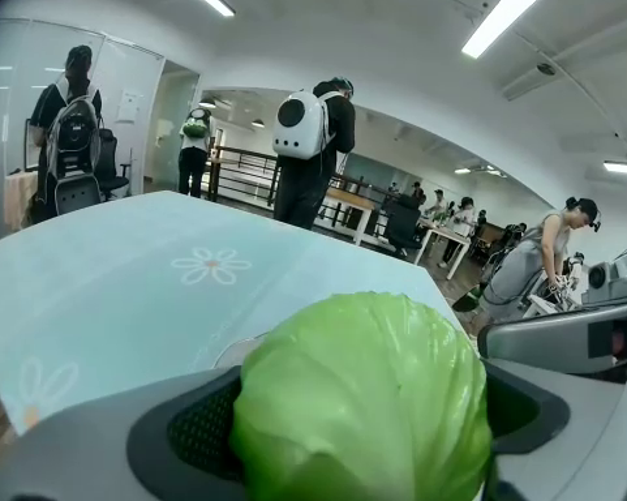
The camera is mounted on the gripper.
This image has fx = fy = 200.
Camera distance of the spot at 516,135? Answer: The depth is 199.8 centimetres.
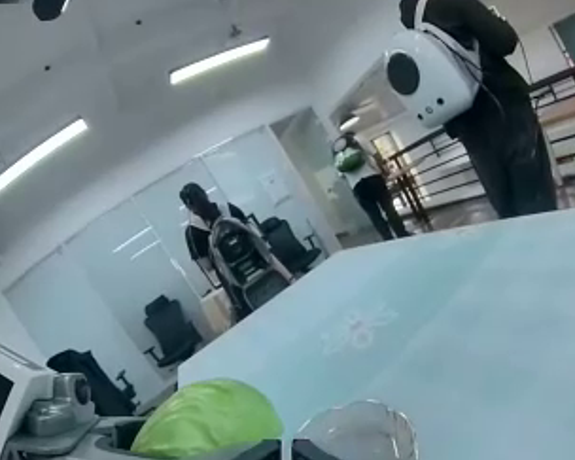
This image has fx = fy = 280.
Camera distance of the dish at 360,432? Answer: The depth is 24.1 centimetres.
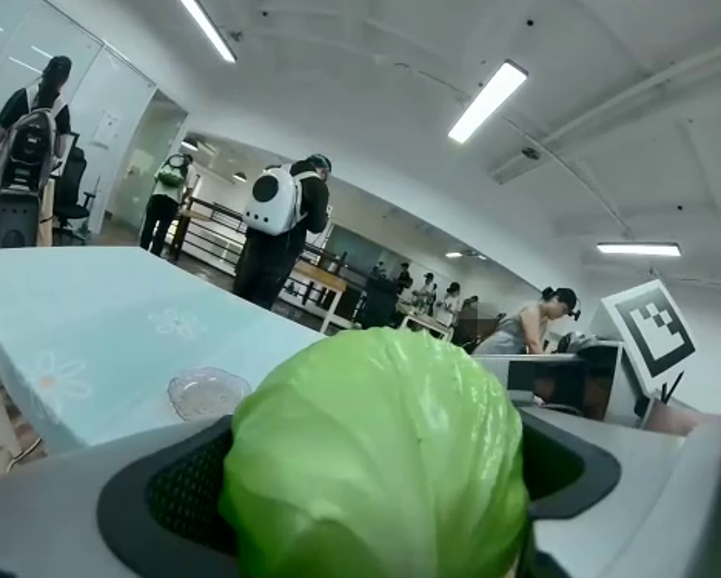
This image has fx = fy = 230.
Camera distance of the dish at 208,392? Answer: The depth is 37.4 centimetres.
